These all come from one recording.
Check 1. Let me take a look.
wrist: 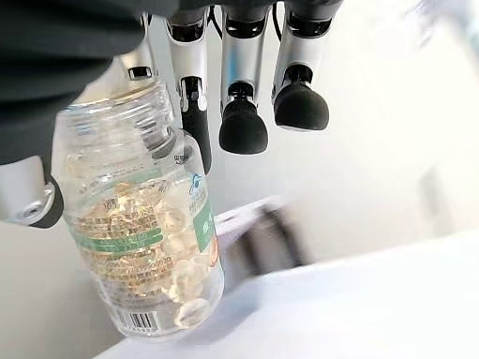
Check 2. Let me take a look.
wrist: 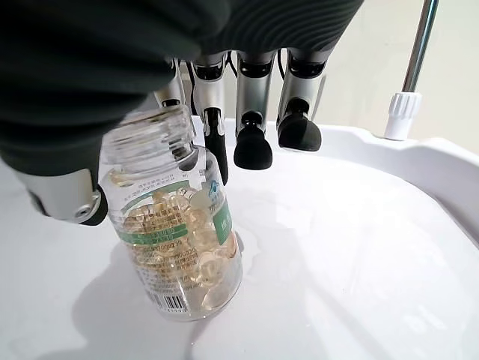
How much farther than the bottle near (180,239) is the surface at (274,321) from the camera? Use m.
0.031m

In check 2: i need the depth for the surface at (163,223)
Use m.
0.083m

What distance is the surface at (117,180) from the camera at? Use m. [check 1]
0.080m

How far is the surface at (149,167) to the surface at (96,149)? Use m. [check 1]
0.015m

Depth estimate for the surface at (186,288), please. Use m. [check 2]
0.092m

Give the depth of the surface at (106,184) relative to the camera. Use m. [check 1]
0.080m

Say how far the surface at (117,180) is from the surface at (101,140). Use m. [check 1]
0.012m

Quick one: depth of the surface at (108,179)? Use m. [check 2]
0.079m

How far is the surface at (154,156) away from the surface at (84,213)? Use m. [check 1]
0.026m

